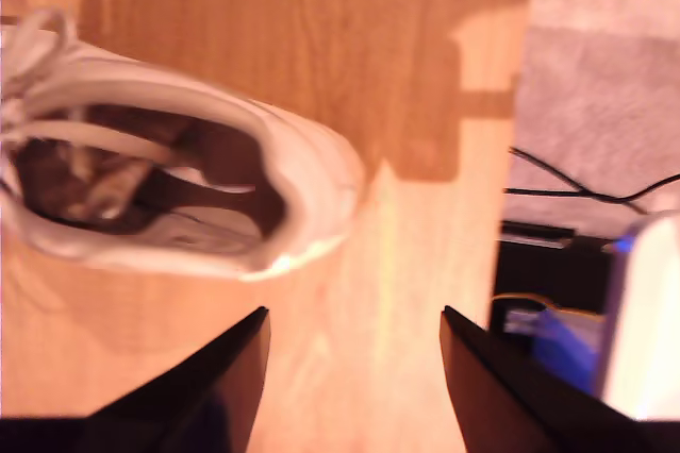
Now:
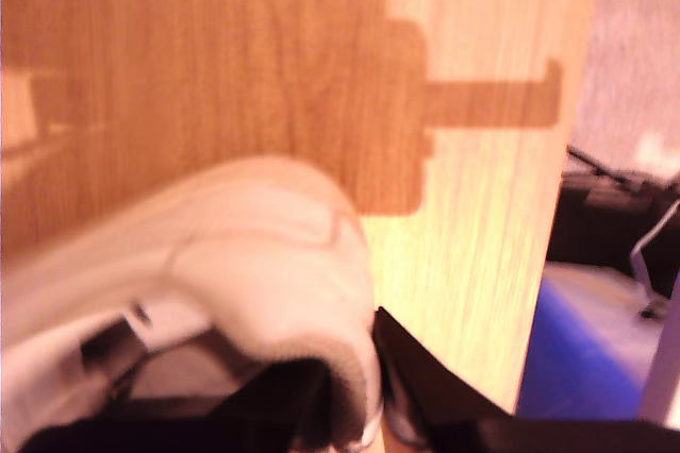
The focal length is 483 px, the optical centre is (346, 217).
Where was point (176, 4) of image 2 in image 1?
[249, 38]
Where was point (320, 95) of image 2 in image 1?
[340, 98]
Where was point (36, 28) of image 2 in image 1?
[157, 51]
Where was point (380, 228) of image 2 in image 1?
[378, 194]
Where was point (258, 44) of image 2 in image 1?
[300, 64]
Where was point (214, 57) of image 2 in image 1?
[271, 73]
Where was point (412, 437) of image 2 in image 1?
on the gripper
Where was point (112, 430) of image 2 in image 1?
on the gripper
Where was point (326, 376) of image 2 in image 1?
on the gripper
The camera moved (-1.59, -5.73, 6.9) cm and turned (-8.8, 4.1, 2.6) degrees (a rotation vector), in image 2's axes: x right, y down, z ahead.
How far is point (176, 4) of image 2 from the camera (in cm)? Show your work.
Match in image 1: (249, 38)
Lens distortion: small
With the camera's turn undone = (249, 38) rotated by (8.8, -4.1, -2.6) degrees = (193, -51)
Disparity in y = -51 - 4 = -55 px
Pixels from centre = -51 - 217 = -268 px
Depth = (focal length * move down - pixels from centre * move ahead) / disparity = (483 * (-5.73) - (-268) * 6.9) / (-55) = (-2767.59 - (-1849.2)) / (-55) = -918.39 / (-55) = 16.7 cm
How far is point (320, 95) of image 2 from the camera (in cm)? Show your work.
Match in image 1: (340, 98)
Lens distortion: small
With the camera's turn undone = (340, 98) rotated by (8.8, -4.1, -2.6) degrees = (297, 16)
Disparity in y = 16 - 95 = -79 px
Pixels from centre = 16 - 217 = -201 px
Depth = (focal length * move down - pixels from centre * move ahead) / disparity = (483 * (-5.73) - (-201) * 6.9) / (-79) = (-2767.59 - (-1386.9)) / (-79) = -1380.69 / (-79) = 17.5 cm
